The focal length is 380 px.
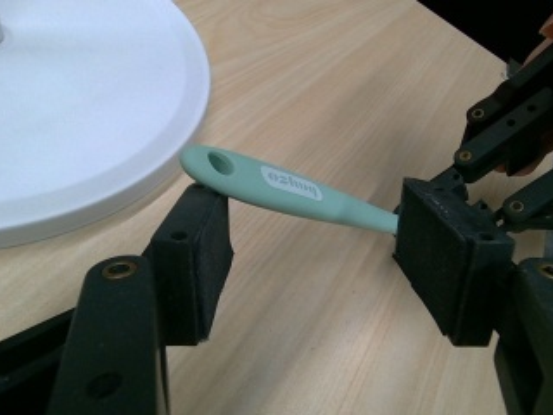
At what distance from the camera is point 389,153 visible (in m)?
0.242

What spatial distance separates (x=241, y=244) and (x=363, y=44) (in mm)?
228

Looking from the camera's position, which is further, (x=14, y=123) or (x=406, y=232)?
(x=14, y=123)

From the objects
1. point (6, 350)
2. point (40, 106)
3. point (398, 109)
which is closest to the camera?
point (6, 350)

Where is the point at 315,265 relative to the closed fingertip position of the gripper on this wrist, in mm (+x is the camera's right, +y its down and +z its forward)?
(4, 25, 66)

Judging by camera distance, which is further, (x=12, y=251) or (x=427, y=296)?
(x=12, y=251)

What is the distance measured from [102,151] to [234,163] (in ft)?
0.311

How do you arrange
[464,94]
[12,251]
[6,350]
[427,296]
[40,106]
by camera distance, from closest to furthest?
[6,350]
[427,296]
[12,251]
[40,106]
[464,94]

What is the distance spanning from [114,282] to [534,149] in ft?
0.640

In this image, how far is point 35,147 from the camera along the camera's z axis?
15.2 centimetres

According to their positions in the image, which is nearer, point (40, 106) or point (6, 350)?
point (6, 350)

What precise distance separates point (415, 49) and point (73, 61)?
28.6 cm

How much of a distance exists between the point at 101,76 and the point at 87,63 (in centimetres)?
1.1

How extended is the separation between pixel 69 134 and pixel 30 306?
0.236 ft

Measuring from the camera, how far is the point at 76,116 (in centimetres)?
16.7

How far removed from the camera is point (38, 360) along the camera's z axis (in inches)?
2.61

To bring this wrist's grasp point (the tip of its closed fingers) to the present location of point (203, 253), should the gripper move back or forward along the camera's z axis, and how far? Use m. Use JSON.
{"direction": "back", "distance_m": 0.034}

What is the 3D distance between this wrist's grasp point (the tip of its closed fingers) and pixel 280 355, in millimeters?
69

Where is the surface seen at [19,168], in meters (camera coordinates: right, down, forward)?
(-0.098, -0.015, 0.146)

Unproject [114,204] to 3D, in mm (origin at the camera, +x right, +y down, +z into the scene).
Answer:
(-65, -1, 154)

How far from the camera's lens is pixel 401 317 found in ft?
0.577

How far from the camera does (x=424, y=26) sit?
376 millimetres

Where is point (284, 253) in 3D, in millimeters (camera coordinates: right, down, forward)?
(4, 21, 175)

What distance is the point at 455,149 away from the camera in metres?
0.271

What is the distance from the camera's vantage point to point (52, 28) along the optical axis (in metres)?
0.191

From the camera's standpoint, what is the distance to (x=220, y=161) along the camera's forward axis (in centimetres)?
9.2

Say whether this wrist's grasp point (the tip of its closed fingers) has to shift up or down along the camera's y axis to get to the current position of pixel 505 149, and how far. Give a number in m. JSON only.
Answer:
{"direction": "up", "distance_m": 0.029}
